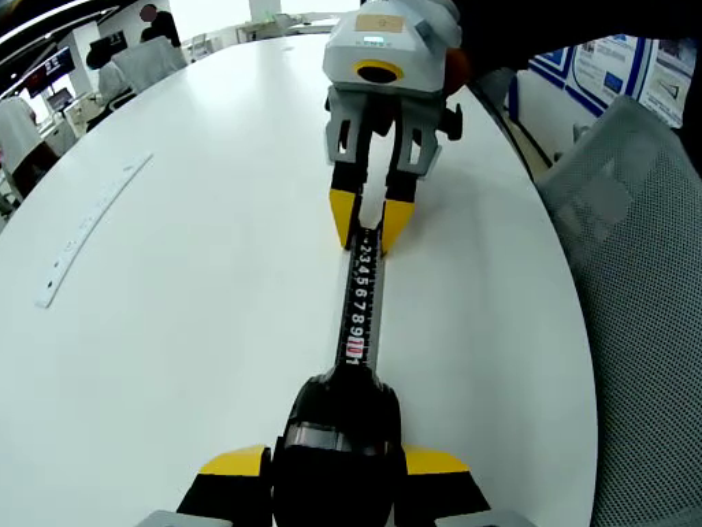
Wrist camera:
estimated depth of pixel column 493, row 444 ... 14.5 cm
pixel column 281, row 248 z distance from camera ... 24.4 cm
pixel column 103, row 253–pixel column 493, row 444 distance ... 42.5 cm
distance camera to pixel column 482, row 422 ... 15.5 cm
depth of pixel column 103, row 253 ... 25.6 cm
nearer of pixel column 479, row 140 and pixel column 132, row 359 ... pixel column 132, row 359
